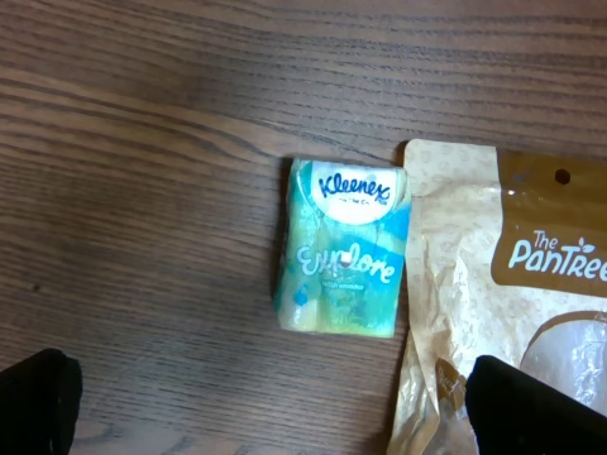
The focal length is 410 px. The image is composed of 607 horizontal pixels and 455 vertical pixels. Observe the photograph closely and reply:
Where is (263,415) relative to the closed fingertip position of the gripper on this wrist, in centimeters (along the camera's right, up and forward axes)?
(-1.2, -6.4, 11.7)

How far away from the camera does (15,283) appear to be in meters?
0.182

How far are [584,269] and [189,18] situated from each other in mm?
213

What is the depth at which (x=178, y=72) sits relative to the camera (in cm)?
18.0

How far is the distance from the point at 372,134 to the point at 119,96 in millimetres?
117

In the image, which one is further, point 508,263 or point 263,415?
point 263,415

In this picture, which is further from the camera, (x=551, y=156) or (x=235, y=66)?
(x=551, y=156)

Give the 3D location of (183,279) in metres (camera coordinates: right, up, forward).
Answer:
(-0.058, -0.025, 0.194)

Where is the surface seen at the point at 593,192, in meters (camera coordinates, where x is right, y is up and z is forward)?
(0.136, 0.016, 0.203)

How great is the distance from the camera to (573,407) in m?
0.072

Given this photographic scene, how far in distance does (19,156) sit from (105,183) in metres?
0.039

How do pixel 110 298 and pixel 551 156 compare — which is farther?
pixel 551 156

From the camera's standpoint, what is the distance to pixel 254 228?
0.196 metres

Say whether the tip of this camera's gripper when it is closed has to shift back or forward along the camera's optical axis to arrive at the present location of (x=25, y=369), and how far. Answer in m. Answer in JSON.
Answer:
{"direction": "back", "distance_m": 0.018}

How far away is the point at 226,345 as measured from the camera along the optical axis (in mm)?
203

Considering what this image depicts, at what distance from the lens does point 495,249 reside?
0.189m

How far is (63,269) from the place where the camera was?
0.606 feet

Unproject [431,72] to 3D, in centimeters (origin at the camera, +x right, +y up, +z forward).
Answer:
(6.0, 7.3, 19.8)

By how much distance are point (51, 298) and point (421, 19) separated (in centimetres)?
21.8

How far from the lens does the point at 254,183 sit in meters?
0.193

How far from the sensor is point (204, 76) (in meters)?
0.182

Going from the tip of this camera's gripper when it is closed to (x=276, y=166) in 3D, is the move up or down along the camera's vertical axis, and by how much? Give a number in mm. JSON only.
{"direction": "up", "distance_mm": 63}

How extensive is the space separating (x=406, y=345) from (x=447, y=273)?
0.172 feet

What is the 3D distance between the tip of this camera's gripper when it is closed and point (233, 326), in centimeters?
11.1

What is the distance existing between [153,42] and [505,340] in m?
0.207
